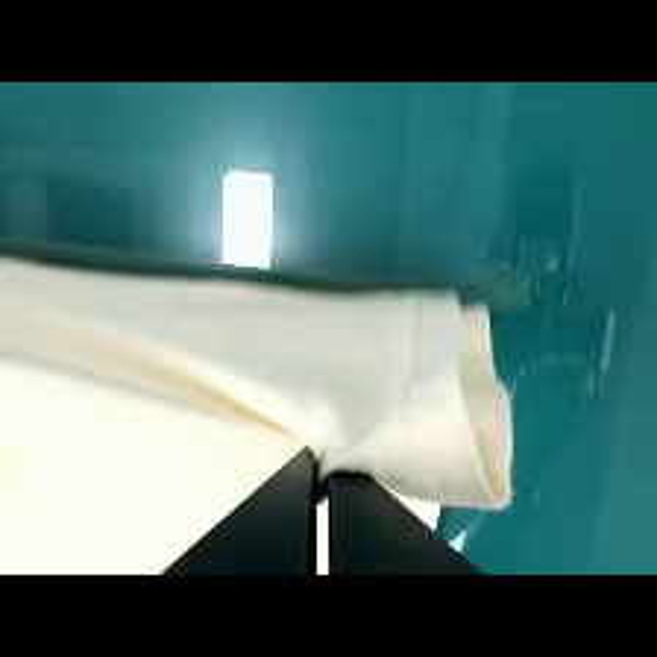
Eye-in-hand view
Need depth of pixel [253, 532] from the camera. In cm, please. 11.7
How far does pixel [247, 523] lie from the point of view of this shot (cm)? 12.1
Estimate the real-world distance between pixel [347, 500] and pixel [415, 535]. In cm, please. 2.0
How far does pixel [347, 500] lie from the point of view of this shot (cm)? 13.2
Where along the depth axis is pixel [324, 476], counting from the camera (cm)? 14.8
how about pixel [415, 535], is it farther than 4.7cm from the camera yes
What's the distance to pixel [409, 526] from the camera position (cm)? 11.9
